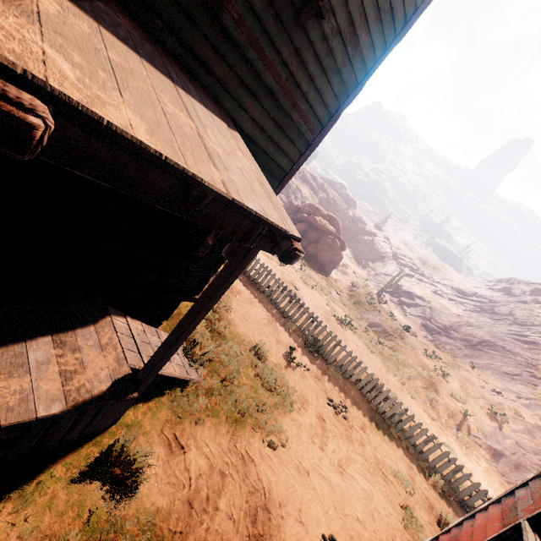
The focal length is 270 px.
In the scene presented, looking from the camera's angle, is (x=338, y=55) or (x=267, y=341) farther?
(x=267, y=341)

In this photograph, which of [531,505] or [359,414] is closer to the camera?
[531,505]

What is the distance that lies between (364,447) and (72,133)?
8.97 metres

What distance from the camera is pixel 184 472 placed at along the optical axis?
12.8ft

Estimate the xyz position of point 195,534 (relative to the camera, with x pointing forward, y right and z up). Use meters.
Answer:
(3.41, -0.94, -3.33)

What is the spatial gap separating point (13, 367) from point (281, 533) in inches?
171

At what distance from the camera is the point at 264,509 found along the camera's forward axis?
4270 mm

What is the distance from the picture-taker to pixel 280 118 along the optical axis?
13.6 ft

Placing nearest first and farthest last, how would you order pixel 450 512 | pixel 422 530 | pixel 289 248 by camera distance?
pixel 289 248, pixel 422 530, pixel 450 512

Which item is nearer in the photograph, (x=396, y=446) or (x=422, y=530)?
(x=422, y=530)

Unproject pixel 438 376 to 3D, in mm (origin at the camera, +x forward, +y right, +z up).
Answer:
(16062, 9964, -6300)

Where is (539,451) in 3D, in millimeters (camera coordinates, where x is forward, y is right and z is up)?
(13438, 13375, -9007)

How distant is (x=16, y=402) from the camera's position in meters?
2.47

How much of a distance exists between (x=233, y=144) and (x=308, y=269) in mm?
21964

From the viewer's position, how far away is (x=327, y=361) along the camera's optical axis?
10.4m

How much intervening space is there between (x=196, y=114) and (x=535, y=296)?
70.9 meters

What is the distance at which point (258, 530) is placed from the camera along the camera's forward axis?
392 cm

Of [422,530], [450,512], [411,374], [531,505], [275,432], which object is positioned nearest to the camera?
[531,505]

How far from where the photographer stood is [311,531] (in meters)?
4.45

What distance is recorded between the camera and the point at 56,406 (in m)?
2.65

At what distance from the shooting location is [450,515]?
21.9 ft

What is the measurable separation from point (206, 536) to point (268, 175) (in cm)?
531

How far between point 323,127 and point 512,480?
17.1 m
